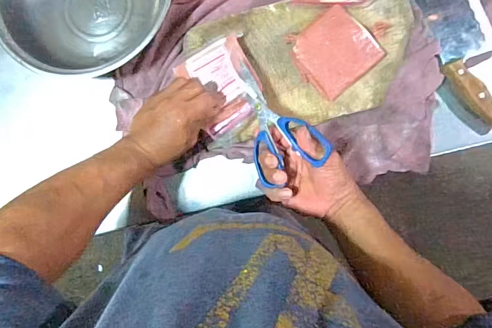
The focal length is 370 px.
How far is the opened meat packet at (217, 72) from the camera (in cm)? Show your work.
Edges: (201, 49), (245, 129)
Actual size ≈ 13.0 cm
Size in the image = √((245 − 201)² + (129 − 49)²) = 91 px
Distance = focal length × actual size ÷ size in the image = 370 × 13.0 ÷ 91 = 52.9 cm
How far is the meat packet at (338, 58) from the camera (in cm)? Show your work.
Edges: (304, 78), (364, 26)
Actual size ≈ 11.2 cm
Size in the image = √((364 − 304)² + (78 − 26)²) = 79 px
Distance = focal length × actual size ÷ size in the image = 370 × 11.2 ÷ 79 = 52.5 cm
